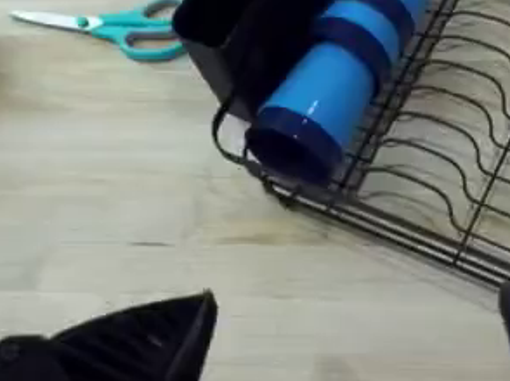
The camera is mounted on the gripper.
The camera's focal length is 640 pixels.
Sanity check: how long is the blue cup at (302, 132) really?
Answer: 0.109 meters.
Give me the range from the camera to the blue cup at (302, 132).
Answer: 0.451 meters.
